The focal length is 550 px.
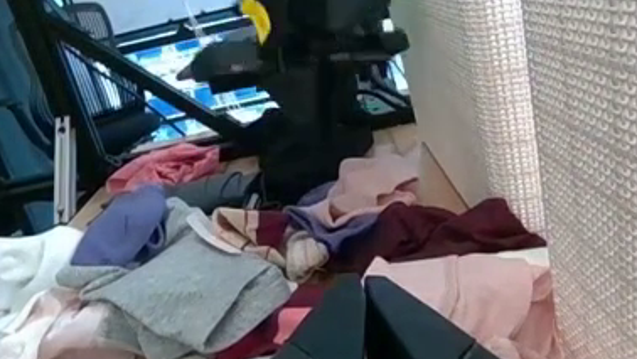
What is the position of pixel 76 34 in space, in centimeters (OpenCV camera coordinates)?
(-30.7, -18.4, 70.2)

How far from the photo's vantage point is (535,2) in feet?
0.639

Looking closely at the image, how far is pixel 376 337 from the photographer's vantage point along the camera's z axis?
87 mm

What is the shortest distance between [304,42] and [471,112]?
14.2 centimetres

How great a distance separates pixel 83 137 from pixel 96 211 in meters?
0.141

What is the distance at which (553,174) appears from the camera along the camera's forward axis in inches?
8.60

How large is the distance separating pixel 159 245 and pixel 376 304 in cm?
37.7

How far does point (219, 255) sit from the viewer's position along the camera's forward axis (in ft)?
1.306

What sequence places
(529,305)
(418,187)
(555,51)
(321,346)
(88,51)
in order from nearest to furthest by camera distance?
1. (321,346)
2. (555,51)
3. (529,305)
4. (418,187)
5. (88,51)

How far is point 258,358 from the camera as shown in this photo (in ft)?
1.108

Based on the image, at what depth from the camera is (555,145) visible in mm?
209

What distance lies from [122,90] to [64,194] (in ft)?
0.616

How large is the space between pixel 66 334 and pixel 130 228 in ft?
0.354

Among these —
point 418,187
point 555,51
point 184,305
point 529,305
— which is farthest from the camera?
point 418,187

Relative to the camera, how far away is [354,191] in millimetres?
539

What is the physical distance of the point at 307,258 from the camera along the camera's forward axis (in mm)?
416

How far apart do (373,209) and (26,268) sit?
0.948 ft

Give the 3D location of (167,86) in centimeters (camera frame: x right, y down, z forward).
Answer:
(-19.9, -12.2, 73.0)

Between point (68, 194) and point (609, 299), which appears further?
point (68, 194)

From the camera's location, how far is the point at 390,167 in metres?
0.577

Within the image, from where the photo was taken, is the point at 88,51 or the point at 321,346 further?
the point at 88,51

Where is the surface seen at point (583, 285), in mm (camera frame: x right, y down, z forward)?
(105, 42, 214)

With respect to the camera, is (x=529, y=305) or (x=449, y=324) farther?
(x=529, y=305)
